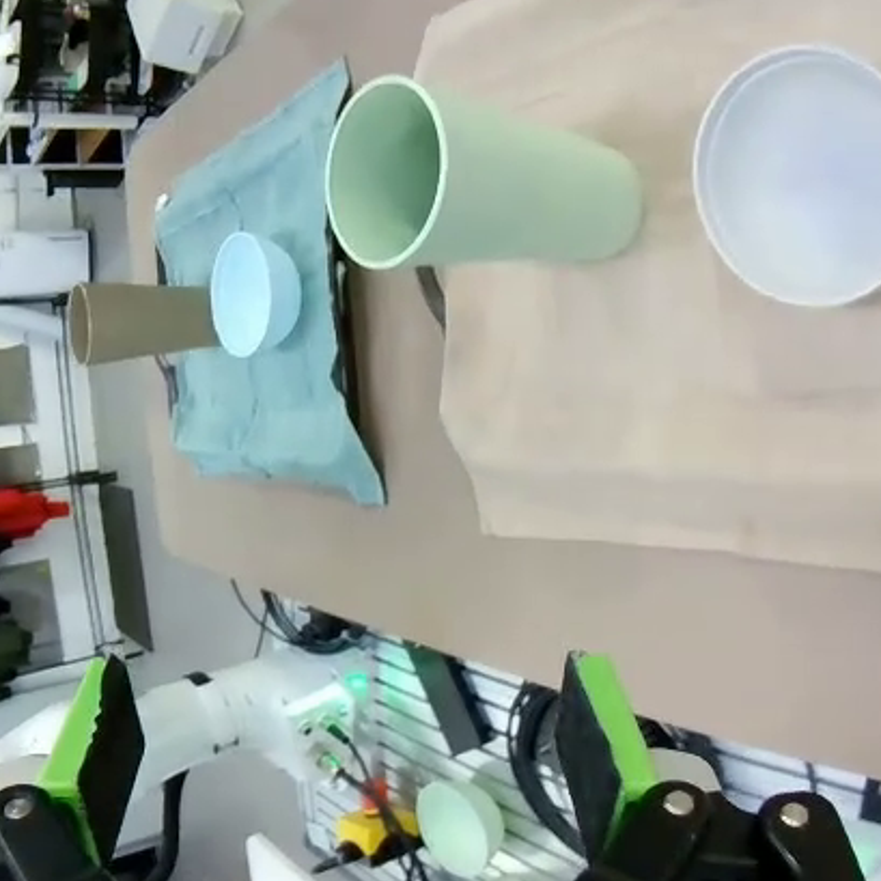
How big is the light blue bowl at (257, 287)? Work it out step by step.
Physical size ~ 10.1 cm
Edge pixels: (256, 235), (256, 352)
Size in pixels = 352 - 235 = 117 px
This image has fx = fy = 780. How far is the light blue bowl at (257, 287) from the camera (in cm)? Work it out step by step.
Distance from the camera = focal length * physical size / size in pixels = 780 * 10.1 / 117 = 67.3 cm
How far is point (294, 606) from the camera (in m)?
1.03
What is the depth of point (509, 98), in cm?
45.0
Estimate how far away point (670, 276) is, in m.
0.39
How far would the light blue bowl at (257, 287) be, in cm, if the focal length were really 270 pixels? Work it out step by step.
Distance from the camera = focal length * physical size / size in pixels = 270 * 10.1 / 117 = 23.3 cm
